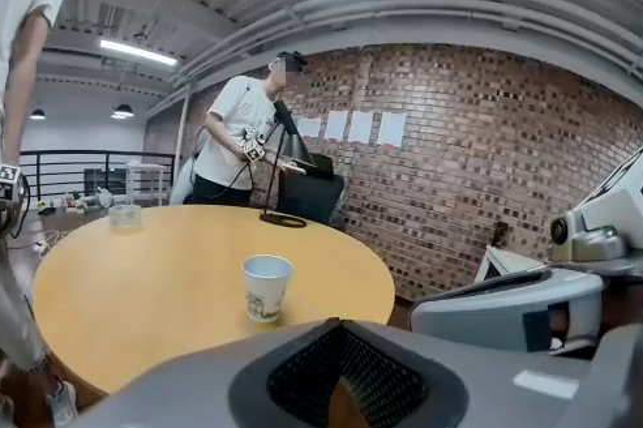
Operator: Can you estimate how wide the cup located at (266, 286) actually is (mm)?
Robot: 60 mm
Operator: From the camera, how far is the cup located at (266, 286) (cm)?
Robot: 26.5 cm
